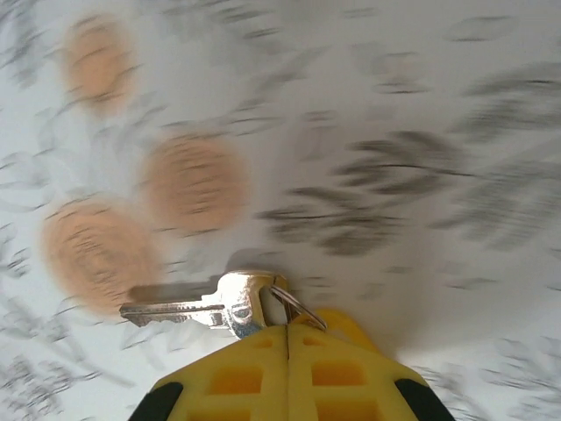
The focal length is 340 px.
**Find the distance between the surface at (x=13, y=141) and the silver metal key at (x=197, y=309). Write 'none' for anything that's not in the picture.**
7.3 cm

